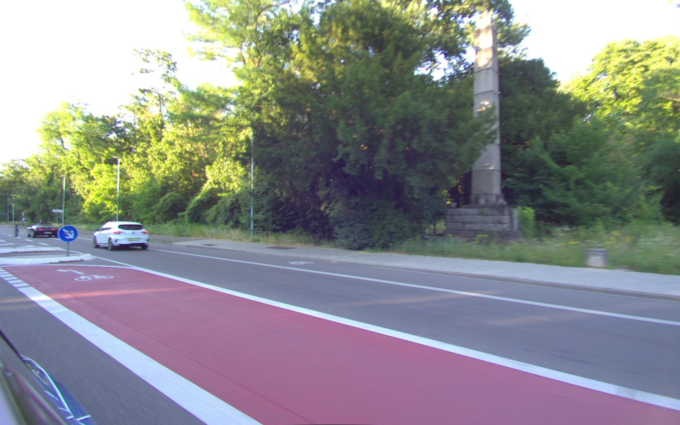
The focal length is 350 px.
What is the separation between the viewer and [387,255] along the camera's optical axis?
1420cm

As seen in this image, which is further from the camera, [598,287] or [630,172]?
[630,172]

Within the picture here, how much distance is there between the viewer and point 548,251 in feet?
39.6

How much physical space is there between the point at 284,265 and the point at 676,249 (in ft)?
40.3

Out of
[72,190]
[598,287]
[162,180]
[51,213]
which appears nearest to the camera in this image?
[598,287]

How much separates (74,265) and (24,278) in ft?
11.6

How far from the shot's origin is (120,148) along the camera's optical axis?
212 feet

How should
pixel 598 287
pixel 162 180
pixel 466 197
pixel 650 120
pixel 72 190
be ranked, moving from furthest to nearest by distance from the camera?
pixel 72 190, pixel 162 180, pixel 650 120, pixel 466 197, pixel 598 287

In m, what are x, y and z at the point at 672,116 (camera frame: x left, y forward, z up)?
(-28.97, 30.35, 7.94)

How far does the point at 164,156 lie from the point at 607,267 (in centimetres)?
4199

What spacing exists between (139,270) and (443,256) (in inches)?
412

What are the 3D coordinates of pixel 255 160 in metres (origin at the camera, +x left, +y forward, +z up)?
(3.61, 16.12, 2.27)

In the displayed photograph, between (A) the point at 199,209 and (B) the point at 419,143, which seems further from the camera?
(A) the point at 199,209

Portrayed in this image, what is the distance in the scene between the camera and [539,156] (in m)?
17.5

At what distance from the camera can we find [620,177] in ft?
55.3

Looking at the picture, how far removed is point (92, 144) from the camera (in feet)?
163

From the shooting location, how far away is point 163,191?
37.0 meters

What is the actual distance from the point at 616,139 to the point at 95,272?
23.5m

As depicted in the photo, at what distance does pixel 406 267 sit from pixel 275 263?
4.61m

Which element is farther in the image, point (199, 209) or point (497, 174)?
point (199, 209)

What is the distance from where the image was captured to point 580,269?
10.0 m

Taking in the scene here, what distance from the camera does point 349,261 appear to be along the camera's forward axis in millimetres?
12911

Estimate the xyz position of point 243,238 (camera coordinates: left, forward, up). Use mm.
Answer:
(5971, 23203, -1770)
